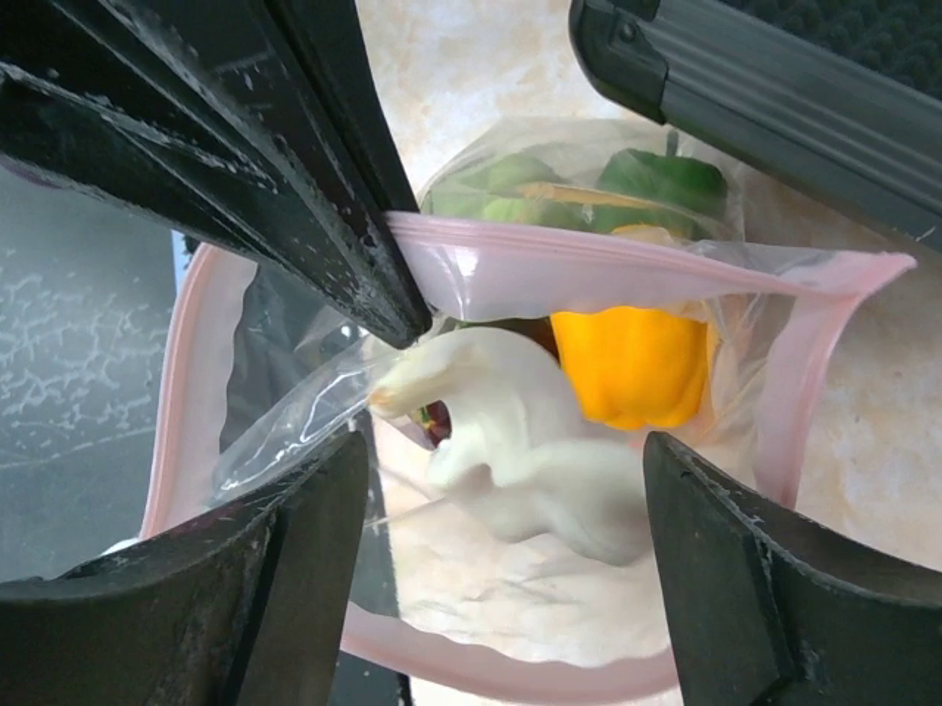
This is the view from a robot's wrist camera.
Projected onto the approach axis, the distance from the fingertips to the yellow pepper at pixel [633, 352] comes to 8.9 centimetres.
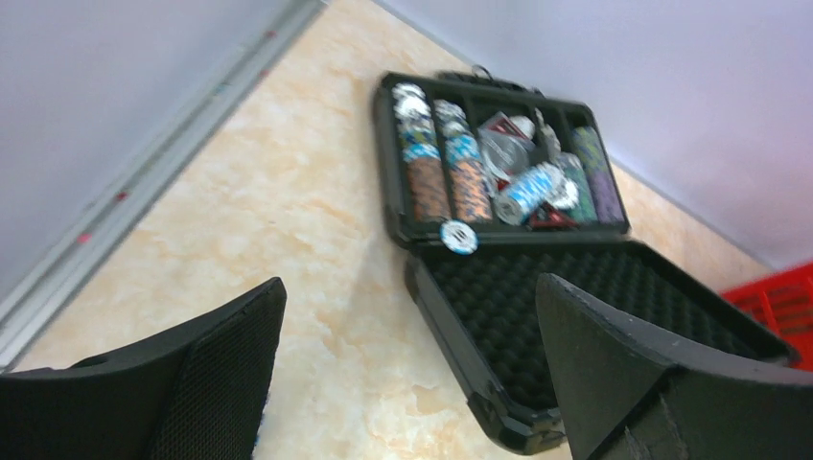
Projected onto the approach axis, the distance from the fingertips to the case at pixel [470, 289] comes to 13.7 centimetres.
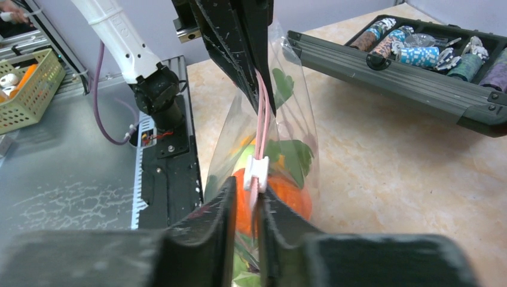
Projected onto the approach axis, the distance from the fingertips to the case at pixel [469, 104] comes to 14.2 centimetres.
